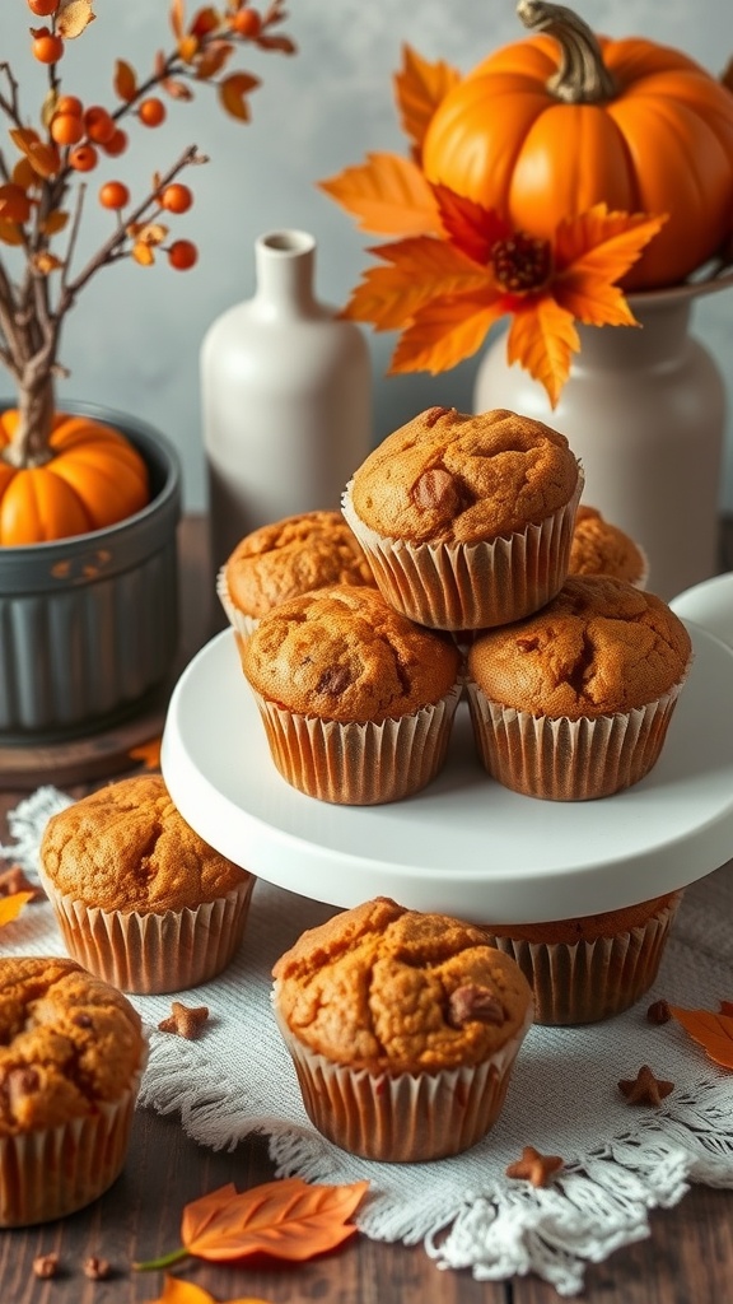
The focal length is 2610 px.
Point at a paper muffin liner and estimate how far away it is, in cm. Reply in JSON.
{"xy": [402, 1102], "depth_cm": 72.3}
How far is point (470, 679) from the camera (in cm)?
78.7
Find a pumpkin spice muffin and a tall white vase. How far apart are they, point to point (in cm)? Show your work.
Pumpkin spice muffin: at (401, 1030), depth ≈ 71.4 cm
Tall white vase: at (281, 397), depth ≈ 99.0 cm
Offset across the image ≈ 20.4 cm
Depth offset = 99.0 - 71.4 = 27.6 cm
Distance = sqrt(offset across the image^2 + depth offset^2) = sqrt(20.4^2 + 27.6^2) = 34.3 cm
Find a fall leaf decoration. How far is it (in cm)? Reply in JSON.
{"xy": [477, 259], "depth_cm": 93.0}
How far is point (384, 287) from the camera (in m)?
0.937
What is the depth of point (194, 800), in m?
0.794
